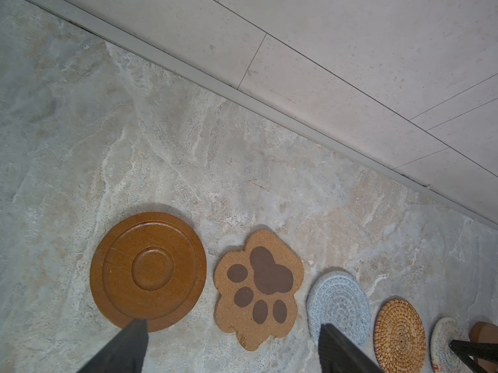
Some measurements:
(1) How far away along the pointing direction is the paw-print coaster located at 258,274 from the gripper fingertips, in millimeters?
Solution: Ignoring sideways offset, the paw-print coaster located at 258,274 is ahead of the fingertips along the approach axis by 137 mm.
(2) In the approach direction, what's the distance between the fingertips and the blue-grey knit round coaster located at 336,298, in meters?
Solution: In the pointing direction, the distance still to close between the jaws and the blue-grey knit round coaster located at 336,298 is 0.148 m.
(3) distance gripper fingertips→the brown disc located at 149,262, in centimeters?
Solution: Straight-line range from the fingertips to the brown disc located at 149,262: 15.6 cm.
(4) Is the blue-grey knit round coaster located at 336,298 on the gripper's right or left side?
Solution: Horizontally, the blue-grey knit round coaster located at 336,298 is offset from the gripper to the right.
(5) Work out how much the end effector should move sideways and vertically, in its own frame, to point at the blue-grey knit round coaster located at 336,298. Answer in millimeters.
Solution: Aligning the claw with the blue-grey knit round coaster located at 336,298 in the tool frame takes 138 mm right and 159 mm down.
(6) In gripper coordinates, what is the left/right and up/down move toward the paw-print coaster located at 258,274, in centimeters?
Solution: Aligning the claw with the paw-print coaster located at 258,274 in the gripper's frame takes 2.7 cm right and 10.6 cm down.
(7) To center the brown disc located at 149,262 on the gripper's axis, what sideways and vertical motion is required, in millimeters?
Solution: Aligning the claw with the brown disc located at 149,262 in the end effector's frame takes 88 mm left and 66 mm down.
